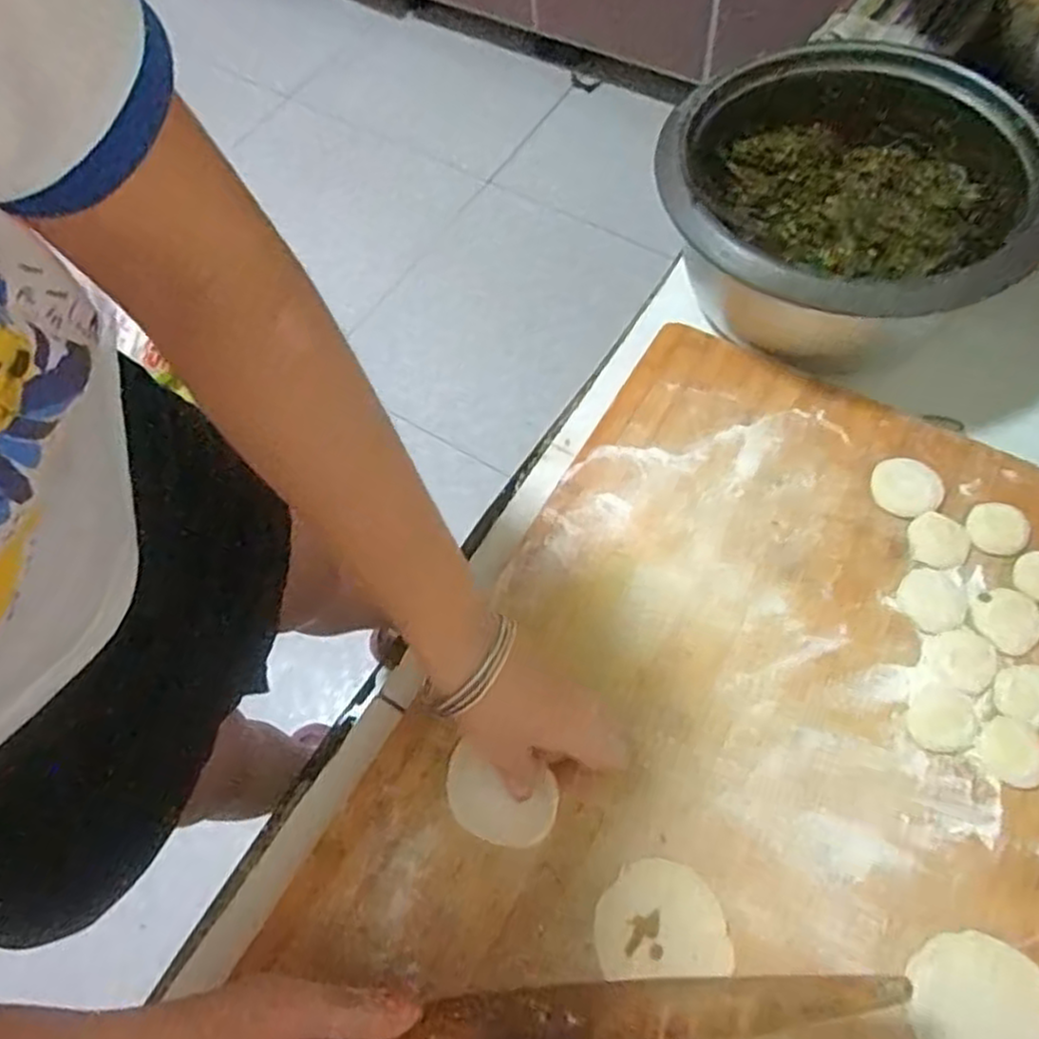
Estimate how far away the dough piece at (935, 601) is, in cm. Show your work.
Endpoints: (894, 601), (967, 601)
Real size ≈ 4.3 cm
Apparent size = 967 - 894 = 73 px
Focal length ≈ 760 px
Depth = focal length · real size / apparent size = 760 · 4.3 / 73 = 44.8 cm
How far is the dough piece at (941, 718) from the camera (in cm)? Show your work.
Endpoints: (904, 718), (978, 718)
Real size ≈ 4.0 cm
Apparent size = 978 - 904 = 74 px
Depth = focal length · real size / apparent size = 760 · 4.0 / 74 = 41.1 cm
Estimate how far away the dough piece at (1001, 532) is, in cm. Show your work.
Endpoints: (965, 528), (1030, 528)
Real size ≈ 4.0 cm
Apparent size = 1030 - 965 = 65 px
Depth = focal length · real size / apparent size = 760 · 4.0 / 65 = 46.8 cm
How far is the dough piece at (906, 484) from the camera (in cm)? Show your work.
Endpoints: (869, 488), (944, 488)
Real size ≈ 4.7 cm
Apparent size = 944 - 869 = 75 px
Depth = focal length · real size / apparent size = 760 · 4.7 / 75 = 47.6 cm
